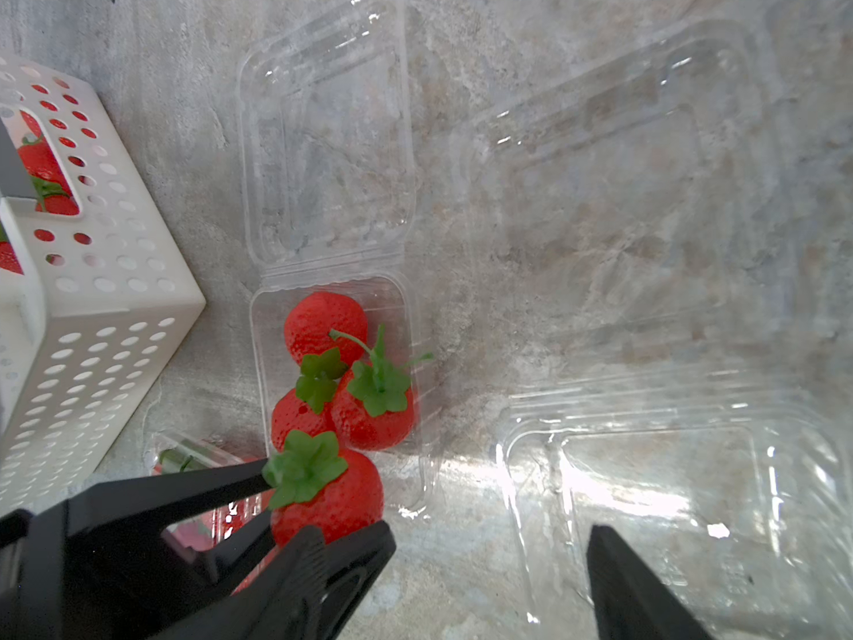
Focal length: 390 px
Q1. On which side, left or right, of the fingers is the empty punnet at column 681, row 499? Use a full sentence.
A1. With respect to the fingers, the empty punnet at column 681, row 499 is located on the right.

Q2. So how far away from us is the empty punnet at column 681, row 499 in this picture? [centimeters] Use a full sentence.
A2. The depth of the empty punnet at column 681, row 499 is 15.0 centimetres.

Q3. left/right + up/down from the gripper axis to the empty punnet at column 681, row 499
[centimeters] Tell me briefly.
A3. It's 8.5 centimetres right and 3.6 centimetres down.

